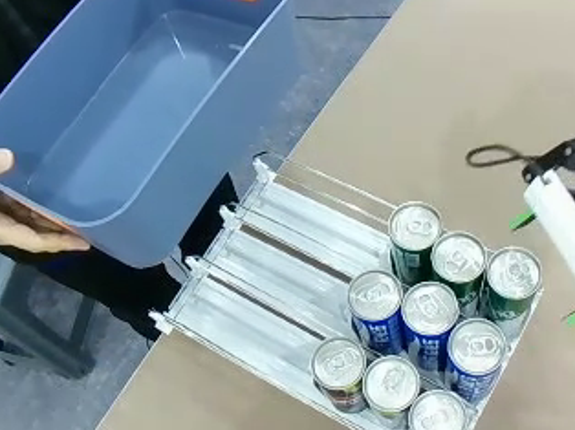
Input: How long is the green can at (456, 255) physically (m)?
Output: approx. 0.066 meters
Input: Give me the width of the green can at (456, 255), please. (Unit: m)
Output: approx. 0.044 meters
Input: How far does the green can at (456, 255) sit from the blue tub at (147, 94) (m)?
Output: approx. 0.334 meters
